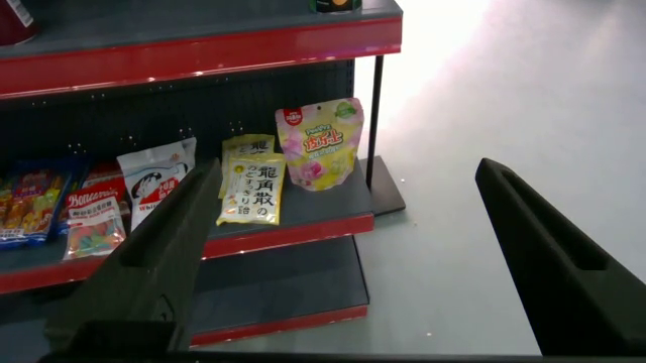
Q: Which one's further back, point (x=333, y=306) or point (x=52, y=145)?
A: point (x=333, y=306)
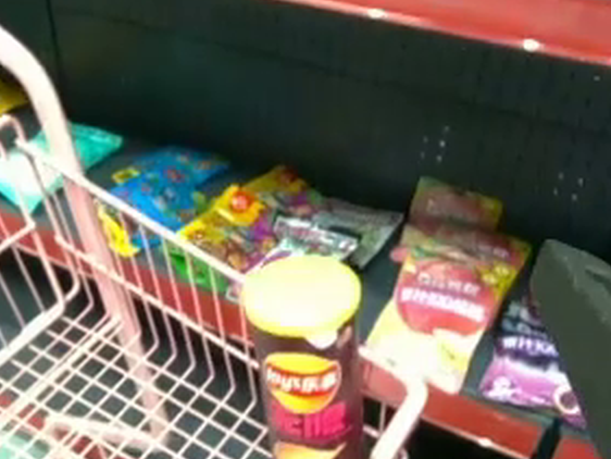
Q: Which one's further back, point (x=272, y=362) or point (x=485, y=166)?
A: point (x=485, y=166)
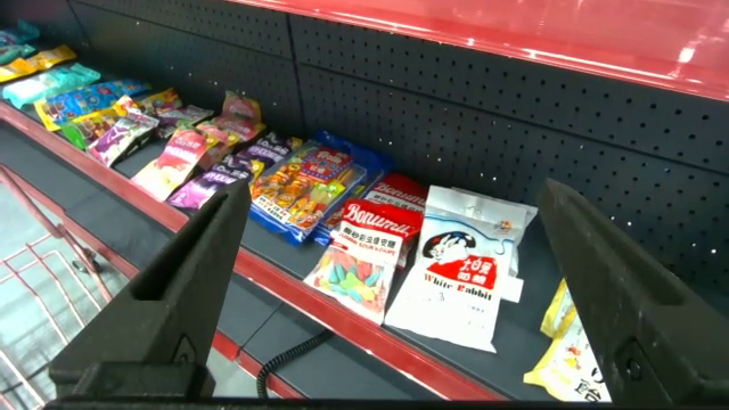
Q: Which one's further back, point (x=521, y=293) or point (x=507, y=30)?
A: point (x=521, y=293)
